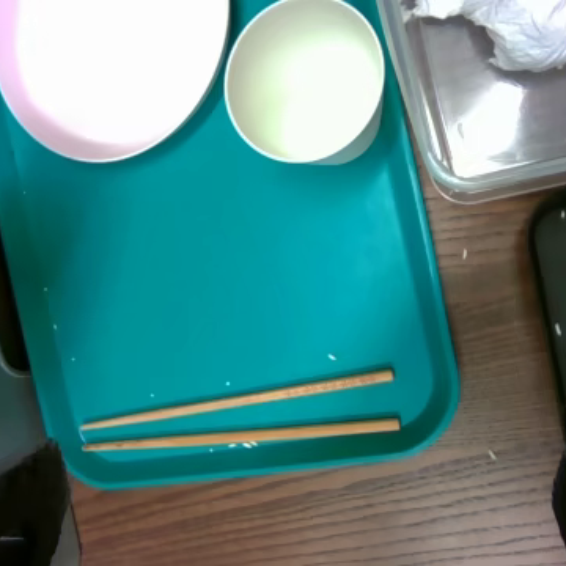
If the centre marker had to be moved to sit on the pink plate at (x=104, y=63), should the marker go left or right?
left
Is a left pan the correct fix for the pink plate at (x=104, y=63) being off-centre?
yes
